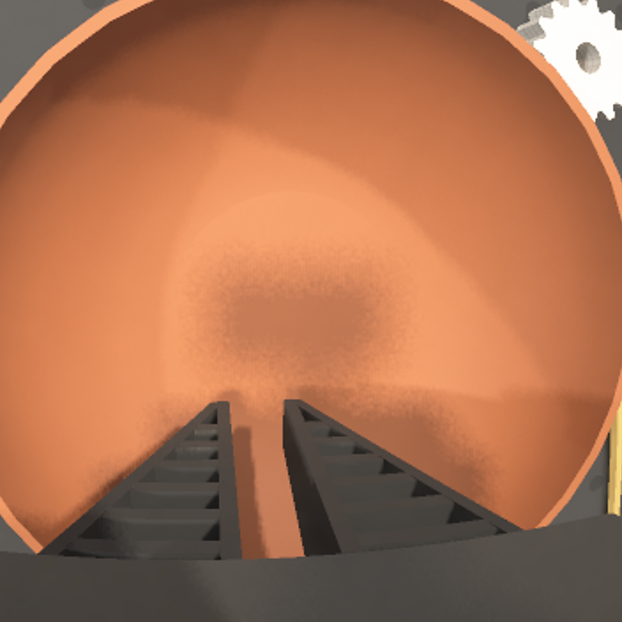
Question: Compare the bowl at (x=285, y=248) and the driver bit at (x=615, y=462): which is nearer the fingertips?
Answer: The bowl sits closer.

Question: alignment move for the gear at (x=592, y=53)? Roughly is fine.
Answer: 10 centimetres to the right and 10 centimetres up to line up with the gear at (x=592, y=53).

